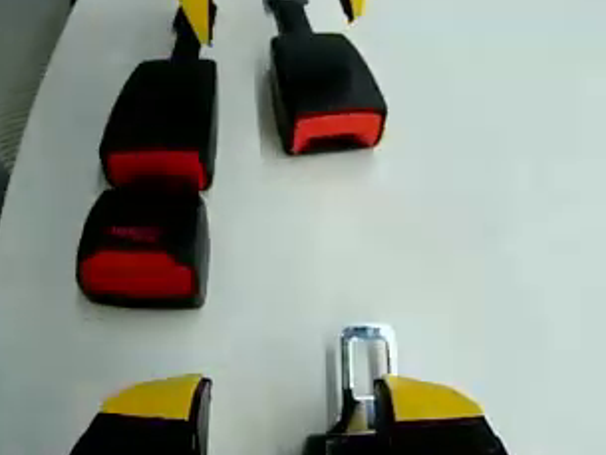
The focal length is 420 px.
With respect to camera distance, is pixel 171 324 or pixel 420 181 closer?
pixel 171 324

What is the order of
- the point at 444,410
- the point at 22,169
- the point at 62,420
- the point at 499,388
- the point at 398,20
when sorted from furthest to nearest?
the point at 398,20 → the point at 22,169 → the point at 499,388 → the point at 62,420 → the point at 444,410

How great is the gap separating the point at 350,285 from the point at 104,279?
10.4 centimetres

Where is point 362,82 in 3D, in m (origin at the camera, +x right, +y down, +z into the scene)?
(0.031, -0.072, 0.202)

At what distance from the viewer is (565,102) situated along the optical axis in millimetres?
256

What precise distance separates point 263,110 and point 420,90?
9.9 centimetres

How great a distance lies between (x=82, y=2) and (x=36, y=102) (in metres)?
0.11

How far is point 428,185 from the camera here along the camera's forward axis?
0.699ft

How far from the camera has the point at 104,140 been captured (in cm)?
16.9

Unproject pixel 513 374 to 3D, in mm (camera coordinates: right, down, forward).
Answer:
(99, 71, 172)

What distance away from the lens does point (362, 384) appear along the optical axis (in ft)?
0.54

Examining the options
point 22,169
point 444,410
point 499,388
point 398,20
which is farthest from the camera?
point 398,20

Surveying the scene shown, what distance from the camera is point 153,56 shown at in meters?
0.24

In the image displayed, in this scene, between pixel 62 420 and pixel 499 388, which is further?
pixel 499 388

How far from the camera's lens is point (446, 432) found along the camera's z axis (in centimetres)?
8.1

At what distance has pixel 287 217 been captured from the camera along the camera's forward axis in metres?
0.20

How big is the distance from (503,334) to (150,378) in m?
0.16

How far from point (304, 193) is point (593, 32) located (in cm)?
35.3

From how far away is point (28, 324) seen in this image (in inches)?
6.34

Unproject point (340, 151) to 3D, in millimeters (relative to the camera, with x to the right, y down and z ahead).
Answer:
(20, -39, 218)

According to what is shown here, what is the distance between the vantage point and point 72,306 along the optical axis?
0.17 meters

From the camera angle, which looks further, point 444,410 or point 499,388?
point 499,388

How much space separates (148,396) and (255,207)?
120 mm
